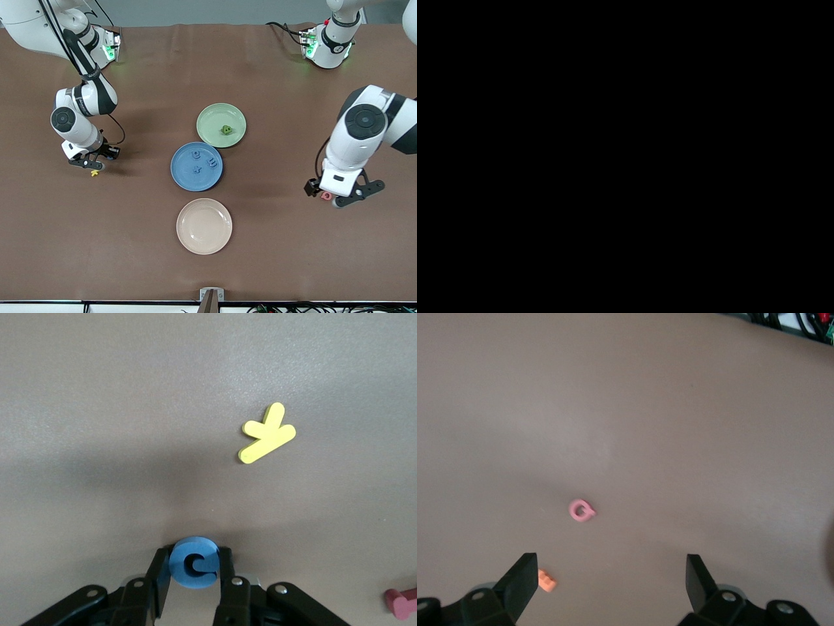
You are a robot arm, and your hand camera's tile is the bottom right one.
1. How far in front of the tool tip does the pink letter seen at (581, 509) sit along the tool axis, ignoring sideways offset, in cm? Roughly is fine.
23 centimetres
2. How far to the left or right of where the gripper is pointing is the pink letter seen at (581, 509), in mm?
Left 63 millimetres
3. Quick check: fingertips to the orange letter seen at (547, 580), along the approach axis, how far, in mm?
221 millimetres
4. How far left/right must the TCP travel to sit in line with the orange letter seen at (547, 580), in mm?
Left 117 millimetres
